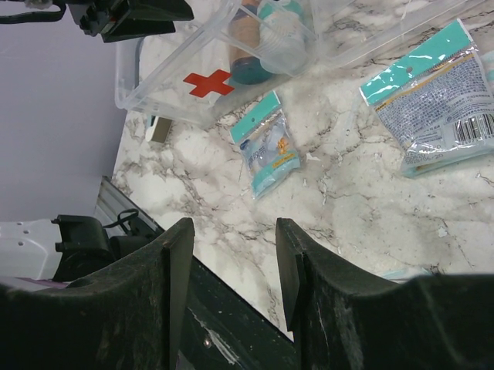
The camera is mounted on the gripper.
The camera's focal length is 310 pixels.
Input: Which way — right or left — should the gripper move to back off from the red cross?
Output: right
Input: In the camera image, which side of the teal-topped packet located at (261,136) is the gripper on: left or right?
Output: left
